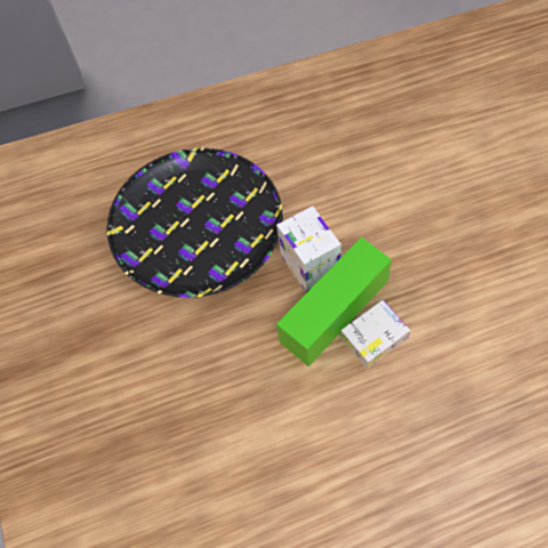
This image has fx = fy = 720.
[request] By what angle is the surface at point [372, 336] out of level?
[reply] 0°
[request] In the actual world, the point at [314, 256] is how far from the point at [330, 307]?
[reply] 6.9 centimetres
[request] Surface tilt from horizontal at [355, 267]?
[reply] 0°
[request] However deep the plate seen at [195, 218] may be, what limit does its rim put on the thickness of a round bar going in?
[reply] 24.0 centimetres
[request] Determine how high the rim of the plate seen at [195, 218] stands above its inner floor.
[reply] 1.8 centimetres
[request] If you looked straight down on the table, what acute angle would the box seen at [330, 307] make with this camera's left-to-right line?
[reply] 47°
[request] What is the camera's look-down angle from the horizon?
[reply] 63°
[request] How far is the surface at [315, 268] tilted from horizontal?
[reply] 90°
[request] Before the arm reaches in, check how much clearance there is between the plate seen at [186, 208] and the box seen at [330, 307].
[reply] 8.7 centimetres
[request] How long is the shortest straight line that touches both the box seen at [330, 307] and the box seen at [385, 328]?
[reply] 0.5 centimetres
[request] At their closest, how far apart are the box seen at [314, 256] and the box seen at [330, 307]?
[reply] 0.5 centimetres
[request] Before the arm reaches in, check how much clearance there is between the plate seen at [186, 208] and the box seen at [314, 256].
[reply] 0.7 centimetres
